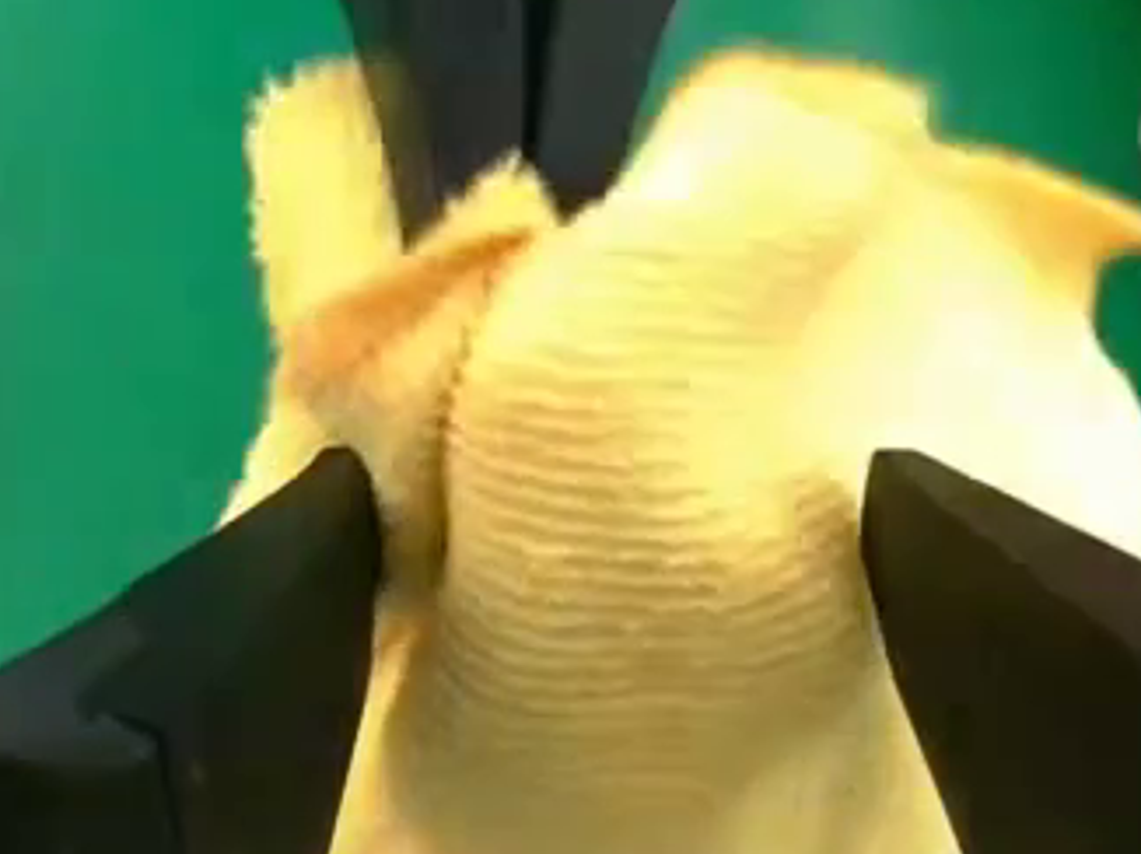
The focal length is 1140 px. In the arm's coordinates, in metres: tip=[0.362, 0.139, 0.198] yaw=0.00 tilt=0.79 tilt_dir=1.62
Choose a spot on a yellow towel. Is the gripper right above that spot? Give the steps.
Yellow towel: pixel (617, 383)
Spot straight below the gripper: (626, 519)
Offset right in the image ≈ -0.002 m
Offset up in the image ≈ 0.006 m
Image right, in the arm's axes = (cos(yaw), sin(yaw)) = (cos(0.00), sin(0.00)) = (1.000, 0.000)
Image up, in the arm's axes = (-sin(yaw), cos(yaw)) = (0.000, 1.000)
Move = offset right * image right + offset up * image up = -0.002 * (1.000, 0.000) + 0.006 * (0.000, 1.000) = (-0.002, 0.006) m
Target = tip + move = (0.362, 0.139) + (-0.002, 0.006) = (0.360, 0.145) m
Distance to move = sqrt((-0.002)^2 + 0.006^2) = 0.006 m
Lined up (within 0.02 m)? 0.006 < 0.02, so yes
